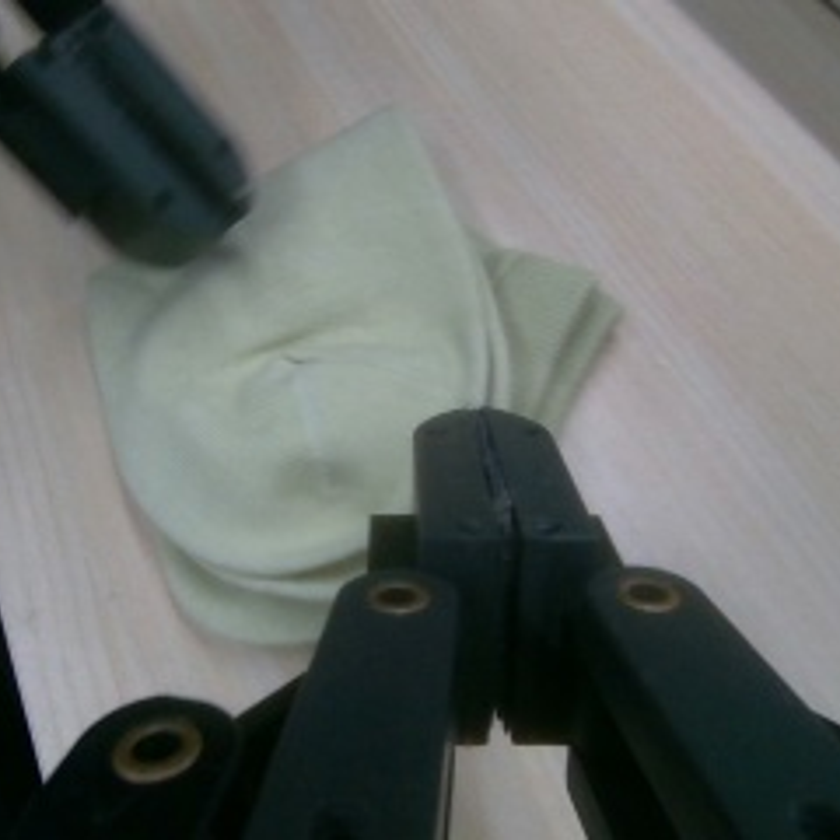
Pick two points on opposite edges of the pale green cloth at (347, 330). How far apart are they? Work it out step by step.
Physical size ≈ 8.8 cm
Edge pixels: (140, 514), (463, 229)
Size in pixels = sqrt((463 - 140)^2 + (514 - 229)^2) = 431 px
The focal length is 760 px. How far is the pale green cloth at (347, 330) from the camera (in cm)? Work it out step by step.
Distance = focal length * physical size / size in pixels = 760 * 8.8 / 431 = 15.5 cm
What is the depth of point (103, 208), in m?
0.128
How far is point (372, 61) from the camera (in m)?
0.202
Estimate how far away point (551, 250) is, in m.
0.173
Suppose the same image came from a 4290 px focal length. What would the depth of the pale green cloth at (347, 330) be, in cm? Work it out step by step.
Distance = focal length * physical size / size in pixels = 4290 * 8.8 / 431 = 87.6 cm
